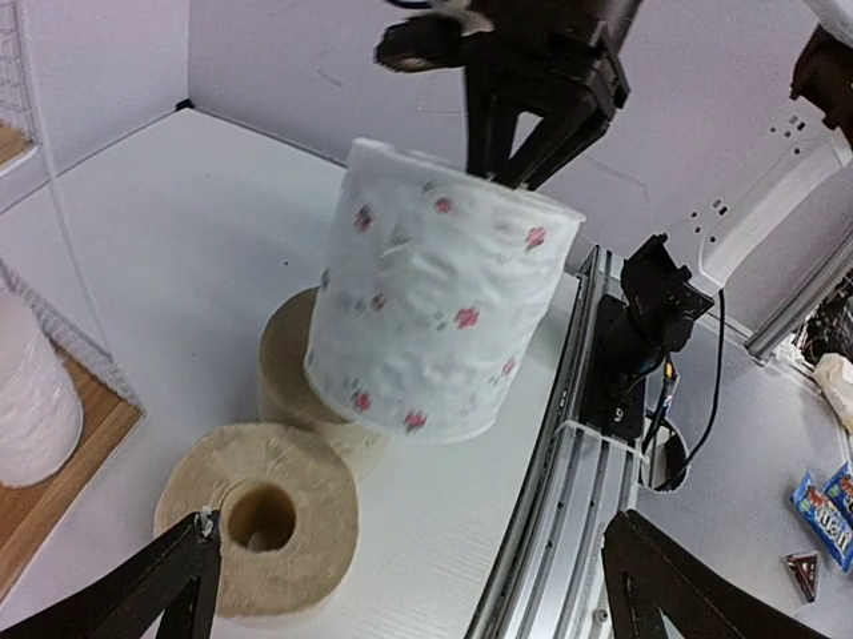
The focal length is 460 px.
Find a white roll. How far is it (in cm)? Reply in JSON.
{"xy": [445, 260], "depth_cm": 17.0}
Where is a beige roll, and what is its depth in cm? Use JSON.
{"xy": [283, 489], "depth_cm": 22.2}
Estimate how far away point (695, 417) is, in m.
0.45
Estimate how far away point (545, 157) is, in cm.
20.1
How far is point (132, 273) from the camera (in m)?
0.42
